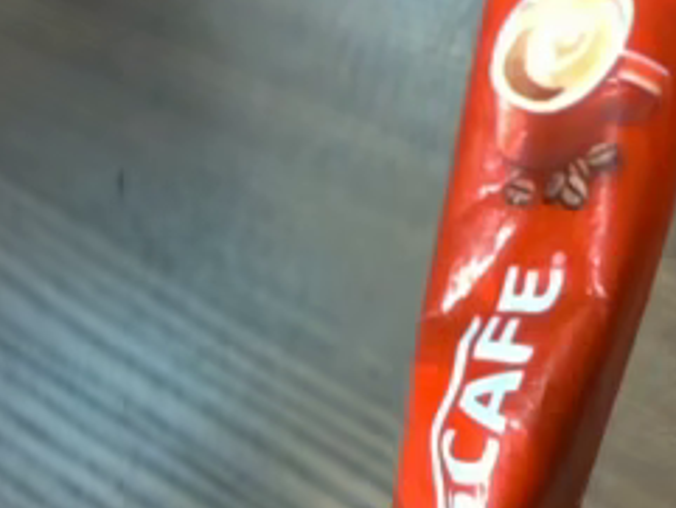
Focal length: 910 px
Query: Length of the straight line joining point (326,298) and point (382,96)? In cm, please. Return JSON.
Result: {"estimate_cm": 3.9}
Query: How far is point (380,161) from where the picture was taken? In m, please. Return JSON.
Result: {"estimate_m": 0.165}
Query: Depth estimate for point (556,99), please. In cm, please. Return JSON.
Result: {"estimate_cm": 9.4}
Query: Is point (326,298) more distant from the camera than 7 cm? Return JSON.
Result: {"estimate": true}
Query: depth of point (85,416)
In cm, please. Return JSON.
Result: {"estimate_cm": 21.1}
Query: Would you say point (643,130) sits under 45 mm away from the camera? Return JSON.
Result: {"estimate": false}
